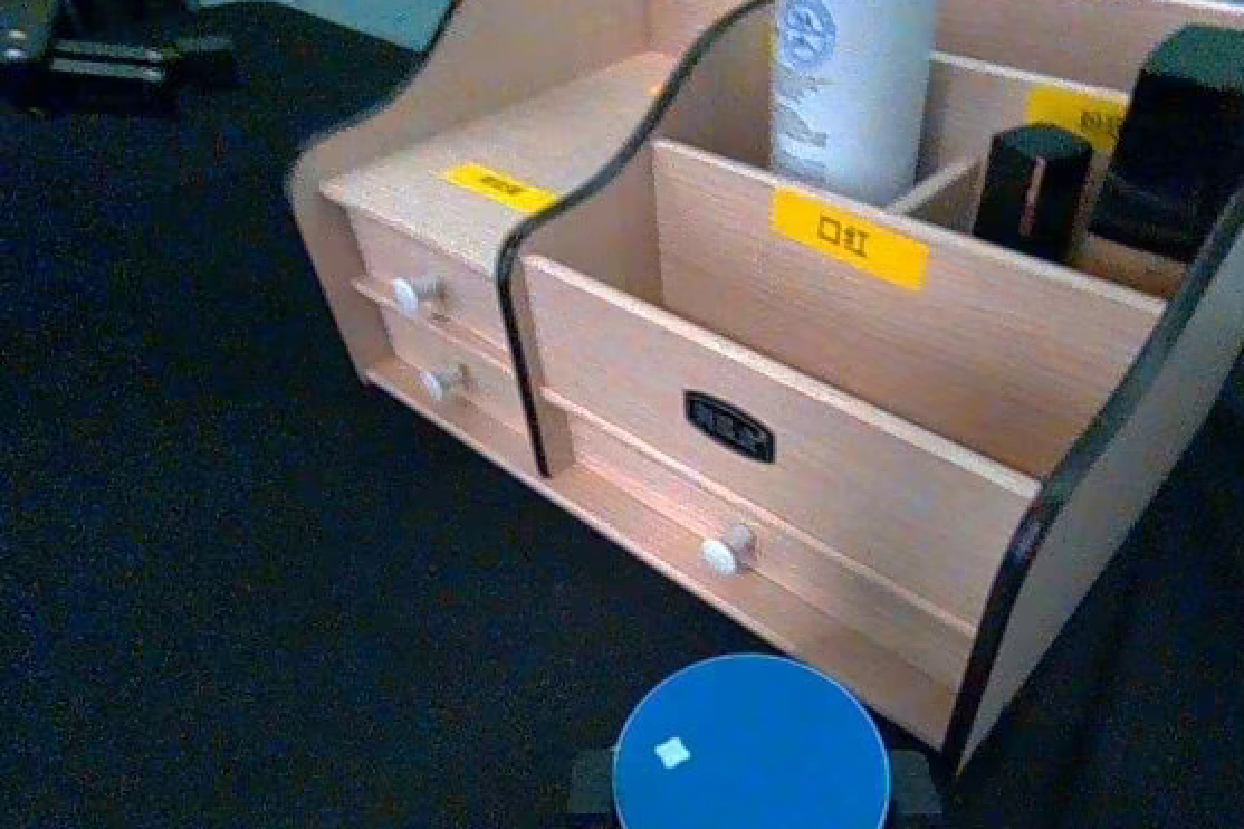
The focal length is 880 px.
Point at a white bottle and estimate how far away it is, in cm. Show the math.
Pixel: (849, 72)
Endpoints: (771, 85), (927, 91)
Size in pixels = sqrt((927 - 771)**2 + (91 - 85)**2) = 156 px
Actual size ~ 4.4 cm
Depth = focal length * actual size / size in pixels = 880 * 4.4 / 156 = 24.8 cm
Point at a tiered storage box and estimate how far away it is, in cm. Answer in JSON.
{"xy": [738, 430], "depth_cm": 22.8}
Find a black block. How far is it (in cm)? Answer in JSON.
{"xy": [1195, 139], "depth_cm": 19.2}
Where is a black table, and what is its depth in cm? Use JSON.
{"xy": [204, 620], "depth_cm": 27.9}
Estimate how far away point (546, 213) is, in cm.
25.7
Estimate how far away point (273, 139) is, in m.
0.549
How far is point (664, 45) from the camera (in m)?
0.391
